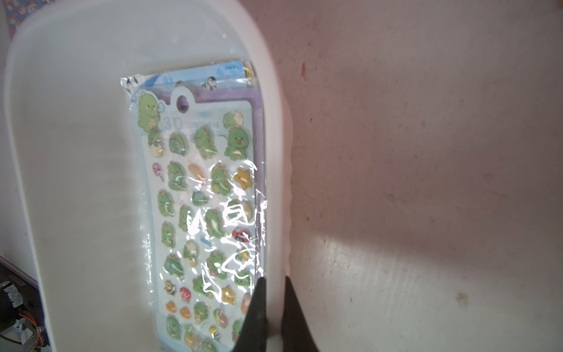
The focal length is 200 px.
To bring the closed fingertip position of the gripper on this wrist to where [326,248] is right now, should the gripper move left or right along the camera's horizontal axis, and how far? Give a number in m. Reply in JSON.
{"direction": "right", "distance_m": 0.036}

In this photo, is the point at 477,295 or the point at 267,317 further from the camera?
the point at 477,295

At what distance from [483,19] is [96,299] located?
286 millimetres

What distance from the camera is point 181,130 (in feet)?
0.439

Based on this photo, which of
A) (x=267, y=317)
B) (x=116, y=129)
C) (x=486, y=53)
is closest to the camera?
(x=267, y=317)

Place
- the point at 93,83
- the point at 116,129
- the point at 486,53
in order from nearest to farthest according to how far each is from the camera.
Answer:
the point at 486,53
the point at 93,83
the point at 116,129

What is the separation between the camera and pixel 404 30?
0.334ft

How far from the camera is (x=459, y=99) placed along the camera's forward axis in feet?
0.323

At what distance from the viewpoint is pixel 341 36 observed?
11.2 centimetres

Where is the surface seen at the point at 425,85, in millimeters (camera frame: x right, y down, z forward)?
(80, -44, 102)

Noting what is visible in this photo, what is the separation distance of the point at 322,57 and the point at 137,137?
0.141 meters

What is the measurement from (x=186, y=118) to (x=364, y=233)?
0.440 ft

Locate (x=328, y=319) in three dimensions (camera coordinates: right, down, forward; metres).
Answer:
(0.040, 0.096, 0.140)

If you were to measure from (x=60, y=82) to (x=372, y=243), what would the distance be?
207mm

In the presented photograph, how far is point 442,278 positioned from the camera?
112 millimetres

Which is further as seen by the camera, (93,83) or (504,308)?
(93,83)

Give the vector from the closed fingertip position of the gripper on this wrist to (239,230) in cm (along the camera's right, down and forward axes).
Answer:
(-2.3, -1.6, 3.8)

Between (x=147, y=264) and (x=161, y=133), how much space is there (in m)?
0.109

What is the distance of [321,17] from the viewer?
114mm

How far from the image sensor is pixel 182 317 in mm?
166

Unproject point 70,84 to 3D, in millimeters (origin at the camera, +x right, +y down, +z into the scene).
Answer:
(-121, -51, 118)

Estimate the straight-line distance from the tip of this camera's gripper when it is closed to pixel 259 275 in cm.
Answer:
4.4

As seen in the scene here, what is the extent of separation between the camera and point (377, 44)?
107 millimetres

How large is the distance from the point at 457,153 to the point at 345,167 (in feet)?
0.180

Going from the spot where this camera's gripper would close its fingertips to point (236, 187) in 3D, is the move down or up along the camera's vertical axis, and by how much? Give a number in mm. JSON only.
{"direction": "up", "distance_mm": 44}

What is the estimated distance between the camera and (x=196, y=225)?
5.72 inches
